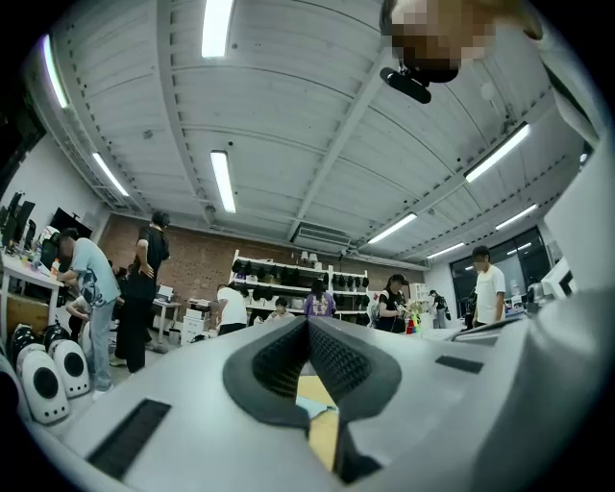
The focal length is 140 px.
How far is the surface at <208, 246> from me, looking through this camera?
10.3ft.
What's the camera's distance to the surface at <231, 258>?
10.6ft.
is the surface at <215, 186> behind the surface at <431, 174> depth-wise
Yep.
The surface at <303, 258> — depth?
10.3ft.
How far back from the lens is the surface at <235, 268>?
8.3ft.
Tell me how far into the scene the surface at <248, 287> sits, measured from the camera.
8.5ft.
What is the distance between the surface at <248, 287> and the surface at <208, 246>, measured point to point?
5.3ft.
